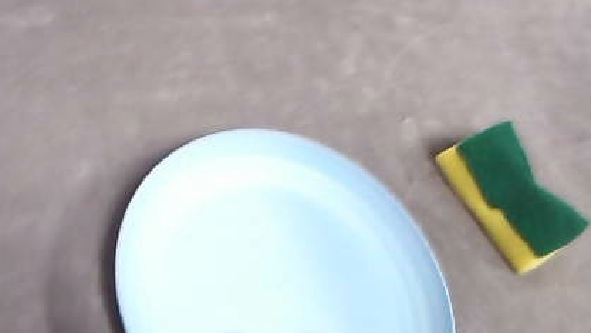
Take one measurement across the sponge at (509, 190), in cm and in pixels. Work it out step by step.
Real size ≈ 9.9 cm
Edge pixels: (470, 138), (556, 253)
Apparent size = √((556 - 470)² + (253 - 138)²) = 144 px
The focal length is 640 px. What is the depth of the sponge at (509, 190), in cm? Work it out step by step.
Depth = focal length · real size / apparent size = 640 · 9.9 / 144 = 44.0 cm
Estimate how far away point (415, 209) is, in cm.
45.5
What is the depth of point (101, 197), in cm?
35.6
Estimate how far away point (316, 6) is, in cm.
53.1
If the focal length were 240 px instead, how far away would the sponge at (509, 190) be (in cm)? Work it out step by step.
Depth = focal length · real size / apparent size = 240 · 9.9 / 144 = 16.5 cm
